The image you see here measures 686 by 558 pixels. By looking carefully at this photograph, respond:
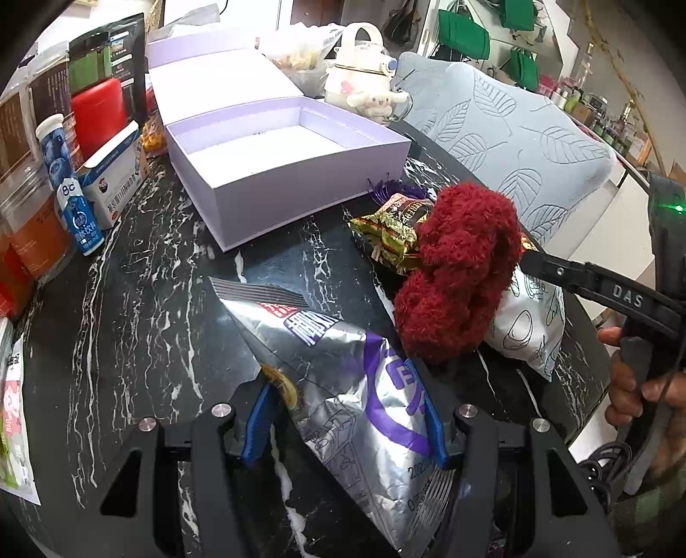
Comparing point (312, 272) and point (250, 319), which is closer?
point (250, 319)

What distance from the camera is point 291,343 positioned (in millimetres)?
81

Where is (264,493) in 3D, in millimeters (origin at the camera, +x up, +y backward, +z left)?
(-106, -103, 40)

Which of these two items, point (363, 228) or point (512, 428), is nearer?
point (512, 428)

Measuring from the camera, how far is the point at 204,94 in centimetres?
26.5

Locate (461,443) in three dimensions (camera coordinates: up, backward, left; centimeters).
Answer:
(-4.6, -6.4, -3.6)

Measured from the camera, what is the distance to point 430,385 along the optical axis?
0.295 ft

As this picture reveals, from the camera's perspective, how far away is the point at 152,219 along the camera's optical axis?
0.208m

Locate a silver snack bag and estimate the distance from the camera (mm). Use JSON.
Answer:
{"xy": [343, 386], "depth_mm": 83}

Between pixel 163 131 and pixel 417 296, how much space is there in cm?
40.4

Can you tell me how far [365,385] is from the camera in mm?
81

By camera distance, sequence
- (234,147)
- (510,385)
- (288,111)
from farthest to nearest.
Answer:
(288,111)
(234,147)
(510,385)

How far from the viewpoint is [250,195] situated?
0.176m

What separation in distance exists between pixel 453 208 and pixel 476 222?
1.5 cm

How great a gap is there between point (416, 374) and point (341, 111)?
346mm

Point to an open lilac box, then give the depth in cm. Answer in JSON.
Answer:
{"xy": [283, 168], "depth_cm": 17.8}

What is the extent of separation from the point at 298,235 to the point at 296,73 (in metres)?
0.468

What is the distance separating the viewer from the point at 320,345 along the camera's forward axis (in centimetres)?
8.2

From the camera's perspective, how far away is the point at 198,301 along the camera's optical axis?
165mm
